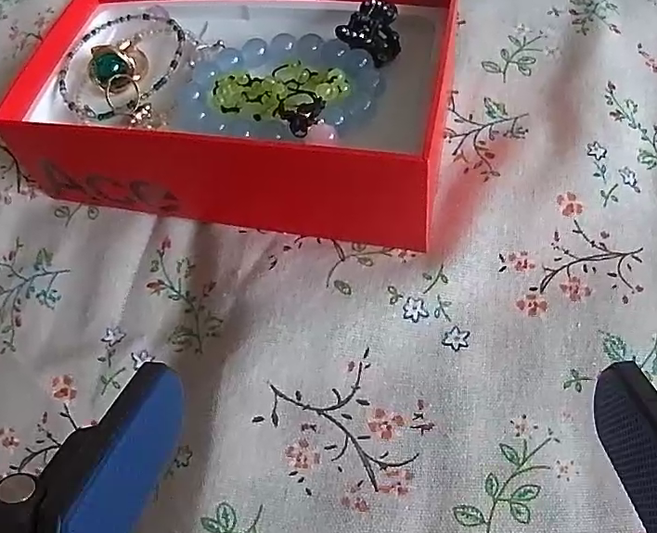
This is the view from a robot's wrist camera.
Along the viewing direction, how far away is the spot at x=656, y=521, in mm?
I'd estimate 75 mm.
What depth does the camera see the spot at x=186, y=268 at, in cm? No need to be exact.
It's about 23 cm away.
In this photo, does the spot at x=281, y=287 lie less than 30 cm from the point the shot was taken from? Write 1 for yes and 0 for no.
1
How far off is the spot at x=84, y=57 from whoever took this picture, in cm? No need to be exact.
Around 24 cm.
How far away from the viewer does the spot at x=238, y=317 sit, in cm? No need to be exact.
It's about 21 cm away.
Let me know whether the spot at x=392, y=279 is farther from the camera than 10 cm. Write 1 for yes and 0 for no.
1
